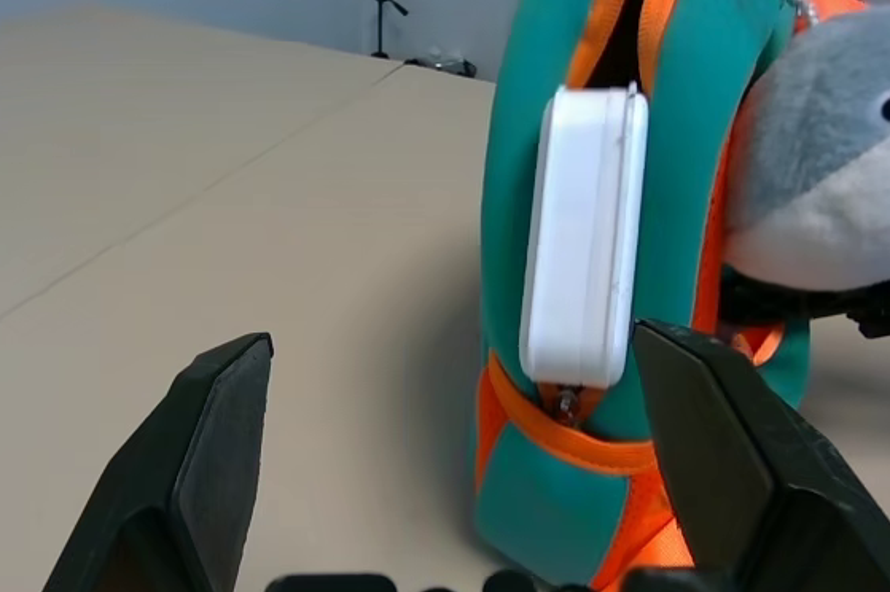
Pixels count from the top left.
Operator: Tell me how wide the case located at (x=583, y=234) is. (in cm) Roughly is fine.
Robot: Probably around 3 centimeters.
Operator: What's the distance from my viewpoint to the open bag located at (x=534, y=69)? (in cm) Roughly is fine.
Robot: 21 centimeters from the camera.
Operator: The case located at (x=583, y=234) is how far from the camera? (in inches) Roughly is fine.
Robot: Its depth is about 7 inches.
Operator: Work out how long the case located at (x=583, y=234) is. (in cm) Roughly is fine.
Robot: It comes to about 9 centimeters.
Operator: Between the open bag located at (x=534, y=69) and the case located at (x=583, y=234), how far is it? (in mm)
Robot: Just about 65 millimeters.
